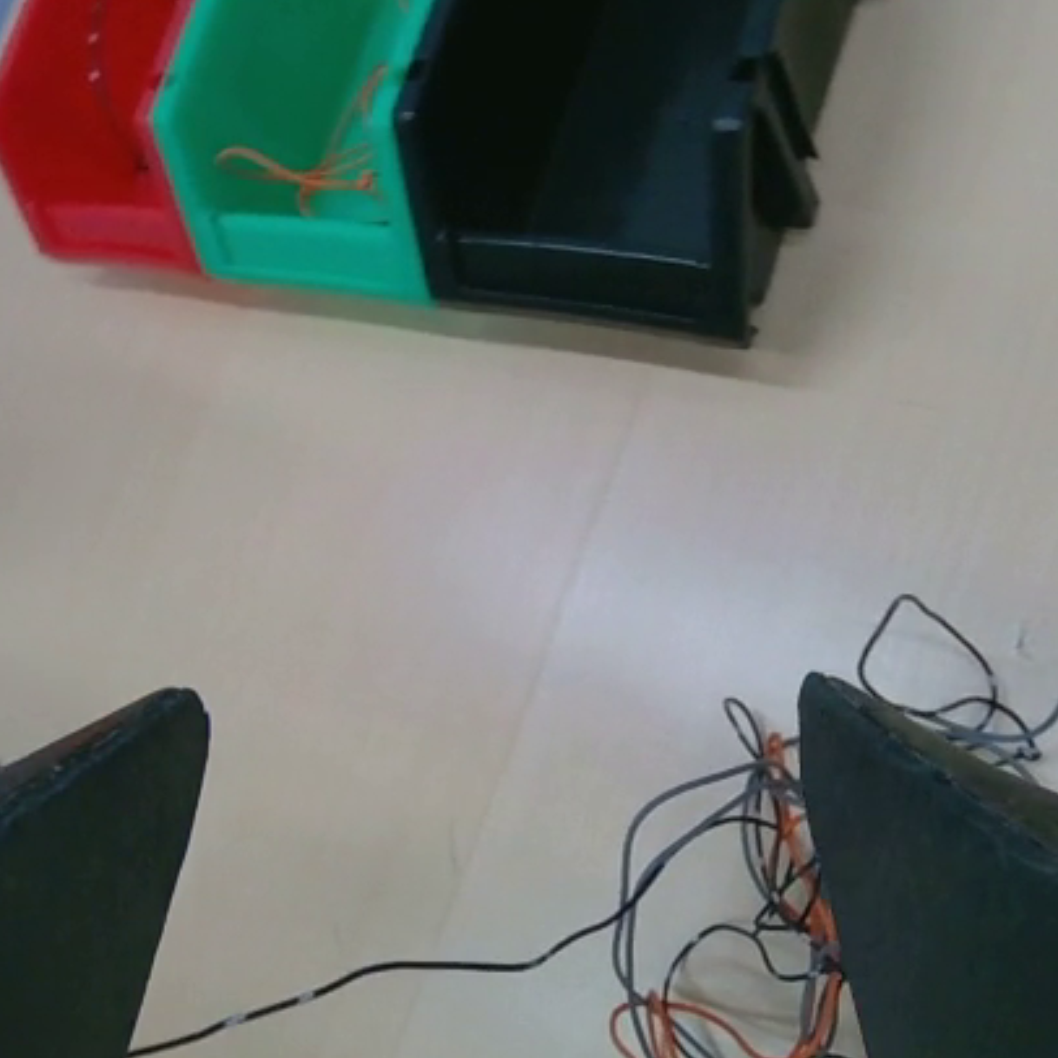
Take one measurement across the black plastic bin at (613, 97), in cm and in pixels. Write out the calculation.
Physical span ~ 12.7 cm
Edges: (405, 84), (808, 141)
Span in pixels = sqrt((808 - 405)**2 + (141 - 84)**2) = 407 px
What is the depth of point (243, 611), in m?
0.411
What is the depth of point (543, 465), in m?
0.363
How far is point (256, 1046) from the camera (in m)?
0.361
